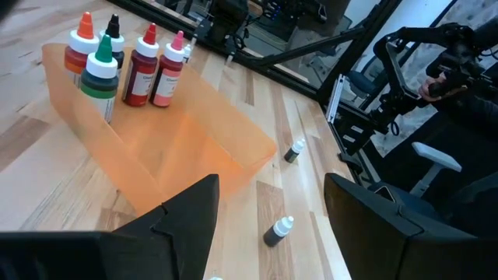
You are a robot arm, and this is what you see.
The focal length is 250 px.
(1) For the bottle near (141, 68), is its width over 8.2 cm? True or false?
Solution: false
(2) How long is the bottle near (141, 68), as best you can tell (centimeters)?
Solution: approx. 12 cm
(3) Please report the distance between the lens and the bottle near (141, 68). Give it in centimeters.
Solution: approx. 34 cm
